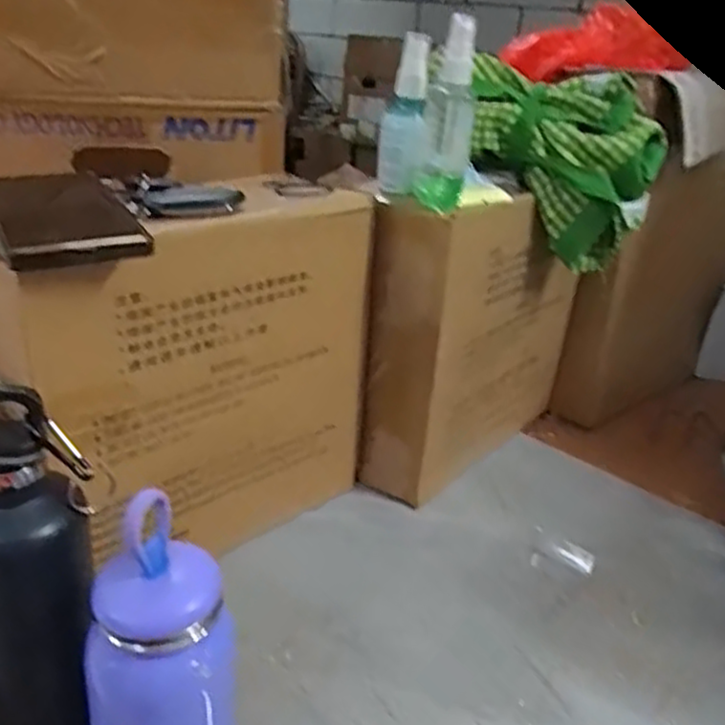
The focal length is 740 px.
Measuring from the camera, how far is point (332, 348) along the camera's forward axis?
2.006ft

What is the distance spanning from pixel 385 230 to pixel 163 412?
0.770 feet

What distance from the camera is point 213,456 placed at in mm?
565

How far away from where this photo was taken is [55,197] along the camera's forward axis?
2.330 feet

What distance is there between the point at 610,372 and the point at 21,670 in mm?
682

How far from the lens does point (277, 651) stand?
1.673 ft

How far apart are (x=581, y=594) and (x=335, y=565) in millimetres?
199

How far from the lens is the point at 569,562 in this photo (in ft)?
2.041

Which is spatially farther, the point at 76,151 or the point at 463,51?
the point at 76,151

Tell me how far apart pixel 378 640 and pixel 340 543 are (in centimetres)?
10.3

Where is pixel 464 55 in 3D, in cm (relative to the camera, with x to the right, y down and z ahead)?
(7.6, -22.9, 55.2)

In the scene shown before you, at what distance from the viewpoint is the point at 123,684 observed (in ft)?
1.162

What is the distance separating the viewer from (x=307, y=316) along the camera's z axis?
0.579 metres

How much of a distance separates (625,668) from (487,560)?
139 millimetres

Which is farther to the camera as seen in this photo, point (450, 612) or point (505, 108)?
point (505, 108)

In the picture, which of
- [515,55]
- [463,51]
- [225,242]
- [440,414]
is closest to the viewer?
[225,242]

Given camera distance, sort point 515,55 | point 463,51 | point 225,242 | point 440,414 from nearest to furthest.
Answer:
point 225,242 → point 463,51 → point 440,414 → point 515,55

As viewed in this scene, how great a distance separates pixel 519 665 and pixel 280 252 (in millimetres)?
342

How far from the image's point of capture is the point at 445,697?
49.7 cm

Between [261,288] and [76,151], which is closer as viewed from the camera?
[261,288]

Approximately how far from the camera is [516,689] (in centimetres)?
50.7

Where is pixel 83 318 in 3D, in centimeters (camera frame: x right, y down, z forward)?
(-16.8, -2.7, 44.5)

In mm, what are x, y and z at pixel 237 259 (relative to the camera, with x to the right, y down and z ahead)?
(-86, -71, 509)
